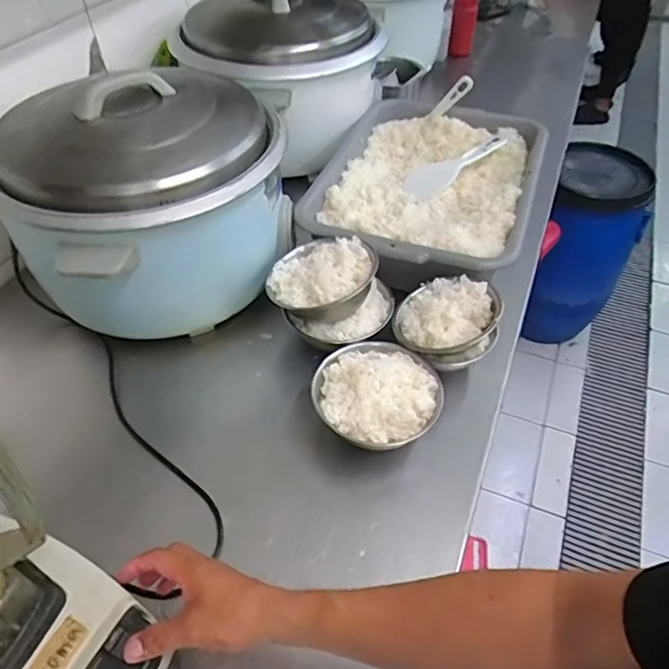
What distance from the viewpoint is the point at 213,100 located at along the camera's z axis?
30.18 inches

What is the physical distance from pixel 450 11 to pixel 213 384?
155.3cm

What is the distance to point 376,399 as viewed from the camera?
685mm

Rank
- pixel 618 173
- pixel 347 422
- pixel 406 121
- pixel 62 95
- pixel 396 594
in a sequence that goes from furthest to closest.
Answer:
pixel 618 173 > pixel 406 121 > pixel 62 95 > pixel 347 422 > pixel 396 594

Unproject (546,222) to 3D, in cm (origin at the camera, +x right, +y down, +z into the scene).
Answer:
(55.5, -29.4, 138.5)

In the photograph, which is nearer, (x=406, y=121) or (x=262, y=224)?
(x=262, y=224)

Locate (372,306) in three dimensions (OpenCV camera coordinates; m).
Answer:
(0.058, -0.043, 0.818)

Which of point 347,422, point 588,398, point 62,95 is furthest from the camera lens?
point 588,398

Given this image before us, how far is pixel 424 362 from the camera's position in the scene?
0.740 meters

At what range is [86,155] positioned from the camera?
0.701 m

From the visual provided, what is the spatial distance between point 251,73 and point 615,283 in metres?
1.287

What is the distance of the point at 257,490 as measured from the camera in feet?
2.263

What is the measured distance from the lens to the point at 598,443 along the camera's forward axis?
1657 mm

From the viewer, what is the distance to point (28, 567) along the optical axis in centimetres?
45.3

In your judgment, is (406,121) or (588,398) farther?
(588,398)

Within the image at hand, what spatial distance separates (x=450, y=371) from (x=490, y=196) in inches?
14.47

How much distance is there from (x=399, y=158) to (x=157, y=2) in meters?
0.664

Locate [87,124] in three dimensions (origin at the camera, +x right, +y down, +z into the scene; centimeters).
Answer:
(-33.8, -28.7, 72.5)

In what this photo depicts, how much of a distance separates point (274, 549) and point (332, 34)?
1052 mm

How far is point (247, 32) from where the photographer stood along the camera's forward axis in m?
1.133

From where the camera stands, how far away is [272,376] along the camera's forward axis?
831mm

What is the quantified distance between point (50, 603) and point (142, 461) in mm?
290

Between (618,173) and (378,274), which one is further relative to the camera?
(618,173)
